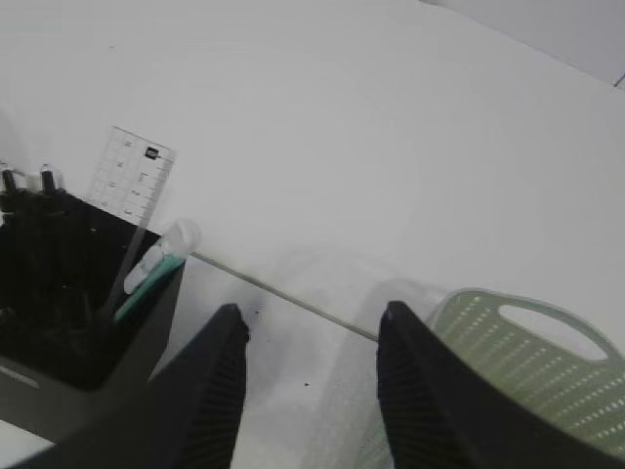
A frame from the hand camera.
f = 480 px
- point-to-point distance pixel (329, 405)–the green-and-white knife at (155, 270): 0.151 m.
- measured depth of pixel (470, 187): 0.482 m.
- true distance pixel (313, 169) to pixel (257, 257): 0.113 m.
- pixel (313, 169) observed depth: 0.432 m.
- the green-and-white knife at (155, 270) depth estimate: 0.217 m.
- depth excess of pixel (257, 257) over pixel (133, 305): 0.124 m.
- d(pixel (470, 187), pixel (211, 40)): 0.308 m.
